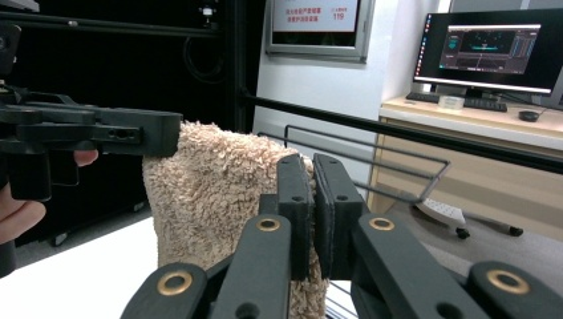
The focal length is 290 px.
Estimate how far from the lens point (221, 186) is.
0.5 ft.

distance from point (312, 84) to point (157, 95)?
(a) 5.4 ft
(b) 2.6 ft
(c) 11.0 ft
b

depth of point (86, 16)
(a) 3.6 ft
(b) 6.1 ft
a

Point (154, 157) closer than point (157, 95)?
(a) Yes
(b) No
a

